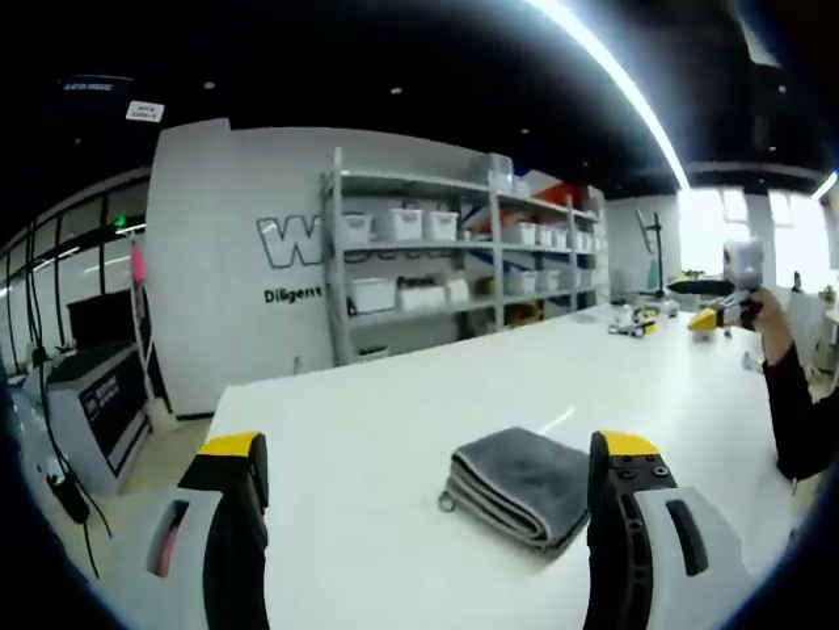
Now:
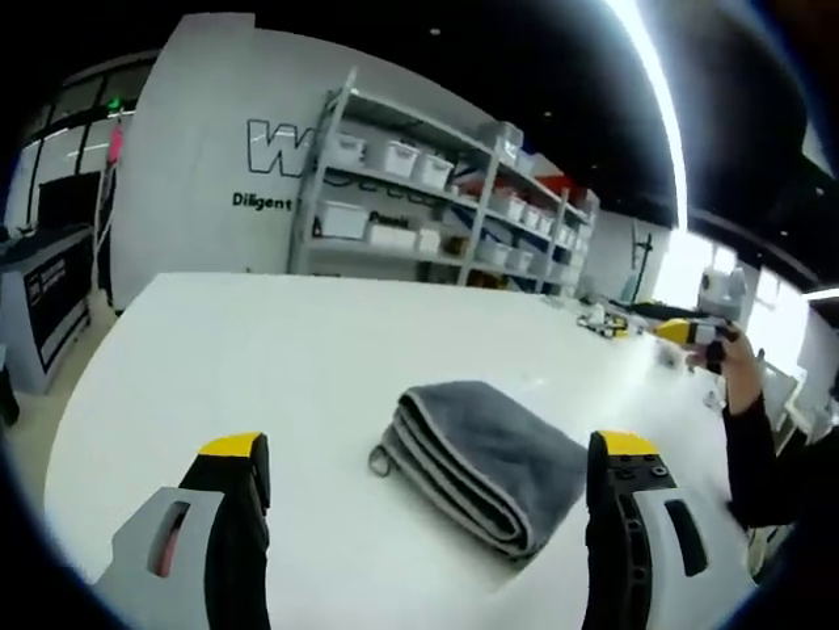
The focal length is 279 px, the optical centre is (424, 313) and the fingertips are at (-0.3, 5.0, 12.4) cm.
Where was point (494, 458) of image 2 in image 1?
[521, 484]
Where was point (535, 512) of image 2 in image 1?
[554, 515]
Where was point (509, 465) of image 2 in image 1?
[532, 486]
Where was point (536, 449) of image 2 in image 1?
[556, 469]
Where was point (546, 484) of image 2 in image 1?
[563, 493]
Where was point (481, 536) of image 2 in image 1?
[520, 538]
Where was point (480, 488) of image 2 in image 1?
[513, 506]
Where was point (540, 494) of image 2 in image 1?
[559, 501]
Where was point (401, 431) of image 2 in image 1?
[457, 478]
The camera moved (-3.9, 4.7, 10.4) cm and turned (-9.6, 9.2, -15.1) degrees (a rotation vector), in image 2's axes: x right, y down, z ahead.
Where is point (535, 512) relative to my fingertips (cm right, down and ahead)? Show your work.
Match in image 1: (554, 515)
Lens distortion: significant, but it mostly cancels in the depth
Corrected for the turn = (554, 515) rotated by (9.6, -9.2, 15.1) degrees = (451, 462)
Shift in x = 451 − 535 = -84 px
Pixels from centre = 451 − 424 = 27 px
Depth = (focal length × move right − pixels from centre × move ahead) ÷ shift = (279 × (-3.9) − 27 × 10.4) ÷ (-84) = (-1088.1 − 280.8) ÷ (-84) = -1368.9 ÷ (-84) = 16.3 cm
Right of the camera ≈ 8.6 cm
Down from the camera ≈ 15.4 cm
Offset = (right, down, depth) − fingertips = (8.6, 15.4, 16.3) − (-0.3, 5.0, 12.4) = (8.9, 10.4, 3.9) cm
Between the fingers? no
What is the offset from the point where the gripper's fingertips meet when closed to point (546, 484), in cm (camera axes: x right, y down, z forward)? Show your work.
Match in image 1: (563, 493)
Lens distortion: significant, but it mostly cancels in the depth
Corrected for the turn = (563, 493) rotated by (9.6, -9.2, 15.1) degrees = (464, 446)
Shift in x = 464 − 546 = -82 px
Pixels from centre = 464 − 424 = 40 px
Depth = (focal length × move right − pixels from centre × move ahead) ÷ shift = (279 × (-3.9) − 40 × 10.4) ÷ (-82) = (-1088.1 − 416) ÷ (-82) = -1504.1 ÷ (-82) = 18.3 cm
Right of the camera ≈ 10.0 cm
Down from the camera ≈ 14.2 cm
Offset = (right, down, depth) − fingertips = (10.0, 14.2, 18.3) − (-0.3, 5.0, 12.4) = (10.3, 9.2, 5.9) cm
Between the fingers? no
